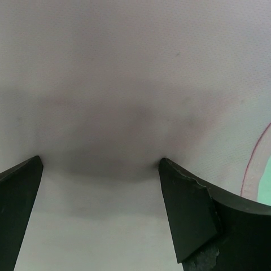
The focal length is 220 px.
Is 0.02 m more than the distance from the fingertips to the pink cloth at [98, 84]? (Y/N)
N.
